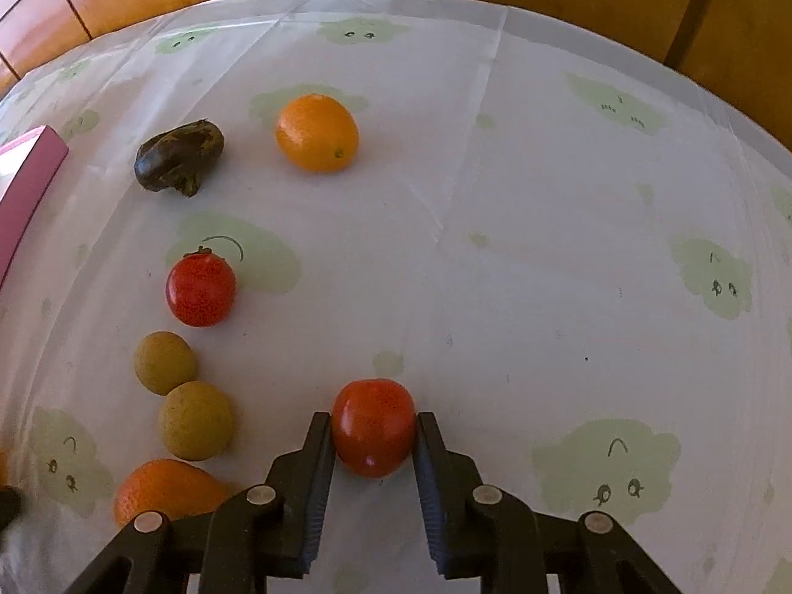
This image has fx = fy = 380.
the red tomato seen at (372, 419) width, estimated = 25 mm
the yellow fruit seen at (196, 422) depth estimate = 108 mm
